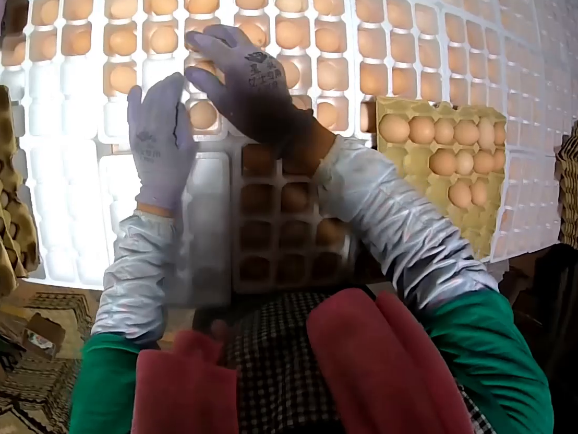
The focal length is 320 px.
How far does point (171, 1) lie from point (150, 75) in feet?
0.416

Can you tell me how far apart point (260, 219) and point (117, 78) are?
0.294 m

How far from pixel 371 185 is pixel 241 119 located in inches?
5.62

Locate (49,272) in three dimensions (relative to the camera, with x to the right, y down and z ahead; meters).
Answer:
(-0.379, 0.105, 0.410)

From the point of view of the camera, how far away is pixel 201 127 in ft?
1.411

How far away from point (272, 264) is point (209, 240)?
0.343 ft

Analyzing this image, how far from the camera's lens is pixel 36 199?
0.373m

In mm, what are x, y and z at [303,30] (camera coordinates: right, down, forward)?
(35, -275, 426)

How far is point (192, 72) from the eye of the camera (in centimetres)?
30.6

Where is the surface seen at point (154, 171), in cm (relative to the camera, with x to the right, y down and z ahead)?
(-16.1, -5.3, 35.9)

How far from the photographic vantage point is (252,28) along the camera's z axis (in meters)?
0.408

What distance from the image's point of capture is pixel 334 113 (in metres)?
0.488

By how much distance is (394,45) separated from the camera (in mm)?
436

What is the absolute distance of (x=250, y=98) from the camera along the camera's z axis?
29.1cm

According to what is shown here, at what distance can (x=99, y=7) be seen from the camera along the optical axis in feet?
1.027

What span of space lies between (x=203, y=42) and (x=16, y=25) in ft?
1.142

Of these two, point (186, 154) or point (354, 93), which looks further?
point (354, 93)

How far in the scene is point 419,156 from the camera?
18.19 inches

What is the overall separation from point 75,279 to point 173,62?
37.2 centimetres
